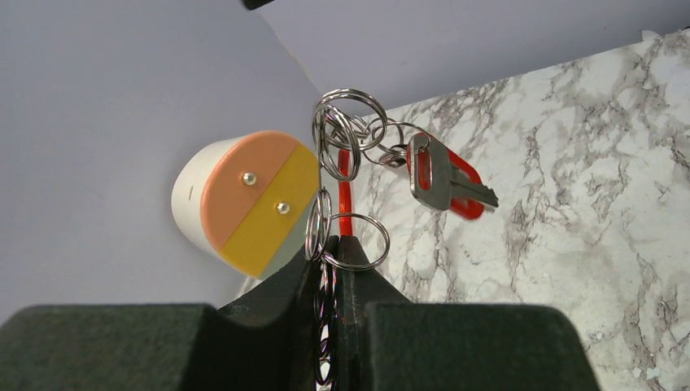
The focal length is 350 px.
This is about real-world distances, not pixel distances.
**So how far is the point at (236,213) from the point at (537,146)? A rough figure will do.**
458 mm.

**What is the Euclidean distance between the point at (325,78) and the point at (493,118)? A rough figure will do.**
463 mm.

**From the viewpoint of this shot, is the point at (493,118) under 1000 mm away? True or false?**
True.

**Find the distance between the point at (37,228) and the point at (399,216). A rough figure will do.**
542 mm.

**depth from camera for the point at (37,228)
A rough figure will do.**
499 mm.

